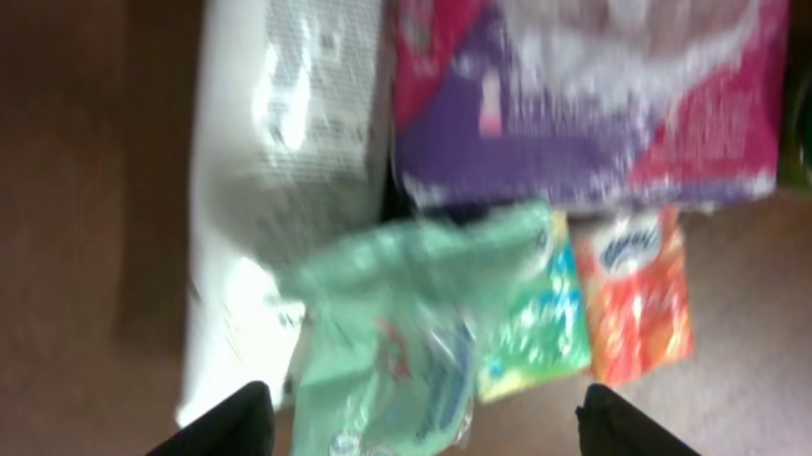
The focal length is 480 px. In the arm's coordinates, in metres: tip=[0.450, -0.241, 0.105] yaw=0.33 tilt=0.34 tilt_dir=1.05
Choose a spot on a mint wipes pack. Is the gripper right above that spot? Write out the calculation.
Mint wipes pack: at (409, 291)
Going straight down, the gripper lands at: (380, 313)
Error right in the picture ≈ 0.009 m
Error up in the picture ≈ 0.005 m
Picture right, in the arm's axes = (cos(yaw), sin(yaw)) = (cos(0.33), sin(0.33)) = (0.946, 0.324)
Picture up, in the arm's axes = (-sin(yaw), cos(yaw)) = (-0.324, 0.946)
Move = error right × picture right + error up × picture up = 0.009 × (0.946, 0.324) + 0.005 × (-0.324, 0.946) = (0.007, 0.008) m
Goal = tip + move = (0.450, -0.241) + (0.007, 0.008) = (0.457, -0.233) m
Length of the move = √(0.007² + 0.008²) = 0.011 m
Lined up (within 0.02 m)? 0.011 < 0.02, so yes
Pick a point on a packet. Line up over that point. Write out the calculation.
Packet: at (629, 248)
Going straight down, the gripper lands at: (380, 313)
Error right in the picture ≈ 0.112 m
Error up in the picture ≈ 0.005 m
Picture right, in the arm's axes = (cos(yaw), sin(yaw)) = (cos(0.33), sin(0.33)) = (0.946, 0.324)
Picture up, in the arm's axes = (-sin(yaw), cos(yaw)) = (-0.324, 0.946)
Move = error right × picture right + error up × picture up = 0.112 × (0.946, 0.324) + 0.005 × (-0.324, 0.946) = (0.104, 0.041) m
Goal = tip + move = (0.450, -0.241) + (0.104, 0.041) = (0.554, -0.200) m
Length of the move = √(0.104² + 0.041²) = 0.112 m
Lined up to begin with (within 0.02 m)? 0.112 ≥ 0.02, so no
